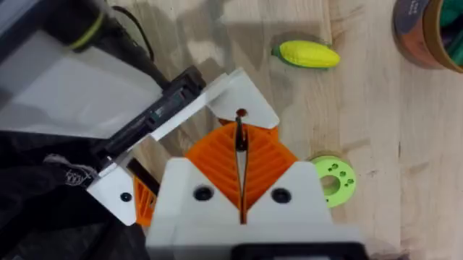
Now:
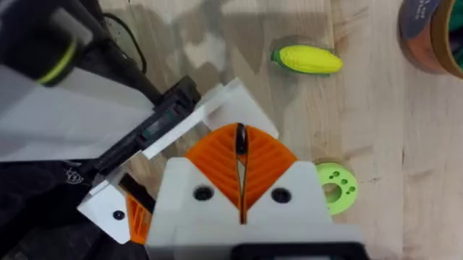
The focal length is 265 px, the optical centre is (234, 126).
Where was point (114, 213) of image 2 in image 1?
[122, 195]
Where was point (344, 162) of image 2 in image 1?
[342, 155]
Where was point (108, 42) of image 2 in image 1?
[119, 30]
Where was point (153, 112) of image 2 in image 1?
[161, 96]
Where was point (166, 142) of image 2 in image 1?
[173, 125]
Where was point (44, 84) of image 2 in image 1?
[73, 49]
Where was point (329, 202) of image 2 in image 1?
[328, 194]
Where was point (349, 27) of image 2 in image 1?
[345, 24]
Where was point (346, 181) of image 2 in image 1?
[345, 173]
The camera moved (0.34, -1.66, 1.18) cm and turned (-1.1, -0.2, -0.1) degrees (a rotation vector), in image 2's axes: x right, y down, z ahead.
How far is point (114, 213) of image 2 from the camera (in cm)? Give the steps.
Match in image 1: (122, 195)
Lens distortion: small
Without the rotation = (122, 195) rotated by (1.1, 0.2, 0.1) degrees = (124, 189)
Disparity in y = 189 - 213 = -24 px
Pixels from centre = 189 - 126 = 63 px
Depth = (focal length × move down - pixels from centre × move ahead) / disparity = (265 × (-1.66) - 63 × 1.18) / (-24) = (-439.9 - 74.34) / (-24) = -514.24 / (-24) = 21.4 cm
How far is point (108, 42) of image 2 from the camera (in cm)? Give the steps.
Match in image 1: (119, 30)
Lens distortion: small
Without the rotation = (119, 30) rotated by (1.1, 0.2, 0.1) degrees = (119, 24)
Disparity in y = 24 - 42 = -18 px
Pixels from centre = 24 - 126 = -102 px
Depth = (focal length × move down - pixels from centre × move ahead) / disparity = (265 × (-1.66) - (-102) × 1.18) / (-18) = (-439.9 - (-120.36)) / (-18) = -319.54 / (-18) = 17.8 cm
